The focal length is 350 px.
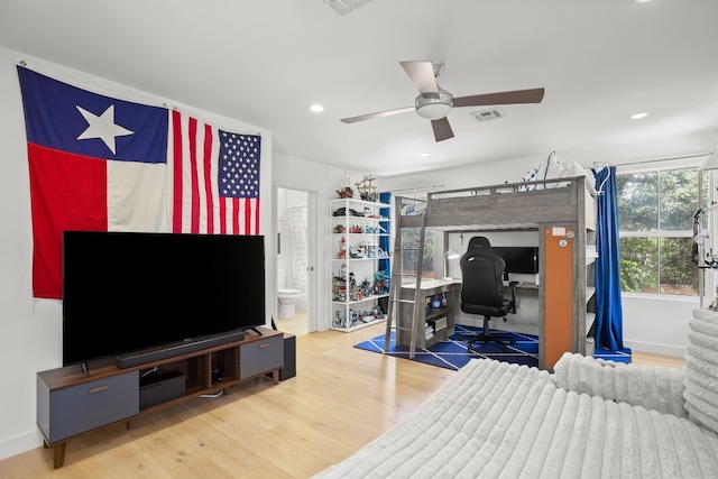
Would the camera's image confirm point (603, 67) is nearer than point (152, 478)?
No

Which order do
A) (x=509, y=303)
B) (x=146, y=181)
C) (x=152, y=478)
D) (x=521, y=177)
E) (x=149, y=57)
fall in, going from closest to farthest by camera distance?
(x=152, y=478) < (x=149, y=57) < (x=146, y=181) < (x=509, y=303) < (x=521, y=177)

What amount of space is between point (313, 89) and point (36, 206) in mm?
2105

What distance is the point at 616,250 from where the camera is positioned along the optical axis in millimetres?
4332

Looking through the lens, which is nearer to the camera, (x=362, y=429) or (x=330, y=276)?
(x=362, y=429)

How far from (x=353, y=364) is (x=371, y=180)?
3082mm

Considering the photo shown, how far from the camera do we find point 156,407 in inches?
99.8

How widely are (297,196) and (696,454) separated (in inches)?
233

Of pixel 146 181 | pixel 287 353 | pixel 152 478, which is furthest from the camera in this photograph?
pixel 287 353

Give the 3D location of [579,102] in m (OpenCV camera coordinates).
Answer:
(1.97, -1.23, 3.13)

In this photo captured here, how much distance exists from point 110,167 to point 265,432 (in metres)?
2.26

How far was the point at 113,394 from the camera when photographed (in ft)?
7.55

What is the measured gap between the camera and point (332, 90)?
287 centimetres

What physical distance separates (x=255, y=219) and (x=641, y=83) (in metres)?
3.56

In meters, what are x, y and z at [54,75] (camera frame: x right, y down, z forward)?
(-2.09, -1.12, 2.39)

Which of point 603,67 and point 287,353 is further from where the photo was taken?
point 287,353

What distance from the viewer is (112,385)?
2.30 meters

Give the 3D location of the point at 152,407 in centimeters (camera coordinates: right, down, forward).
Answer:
(-149, 121, 252)

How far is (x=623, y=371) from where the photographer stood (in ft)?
5.34

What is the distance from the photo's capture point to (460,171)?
18.7ft

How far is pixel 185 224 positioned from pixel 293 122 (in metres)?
1.47

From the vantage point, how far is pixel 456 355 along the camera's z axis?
4121 mm

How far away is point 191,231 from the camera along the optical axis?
3117mm
